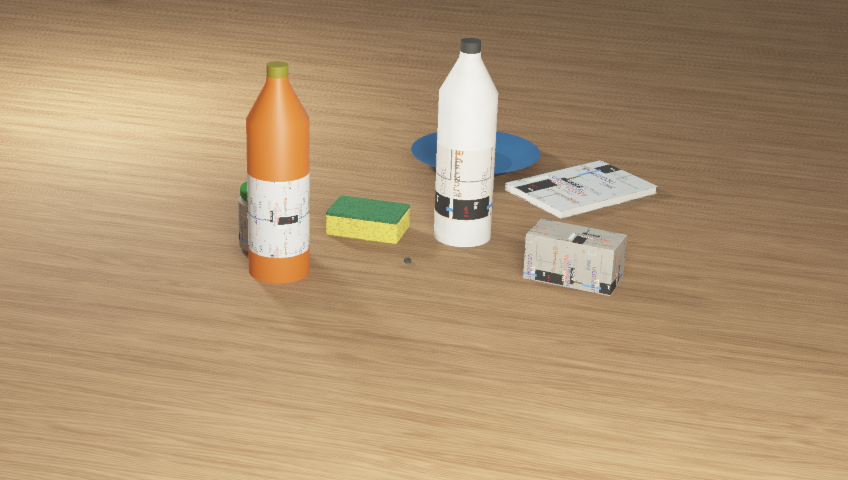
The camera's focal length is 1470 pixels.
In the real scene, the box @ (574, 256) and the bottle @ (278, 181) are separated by 1.4 feet, point to point.
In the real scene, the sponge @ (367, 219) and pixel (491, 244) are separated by 0.6 feet, point to point.
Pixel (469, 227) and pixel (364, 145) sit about 1.5 feet from each other.
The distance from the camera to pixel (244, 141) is 8.6 feet.
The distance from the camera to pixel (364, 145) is 8.6 feet.
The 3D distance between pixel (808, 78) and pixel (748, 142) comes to 1.5 feet.
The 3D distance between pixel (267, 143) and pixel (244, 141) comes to 2.1 feet.
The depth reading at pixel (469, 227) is 7.3 feet.
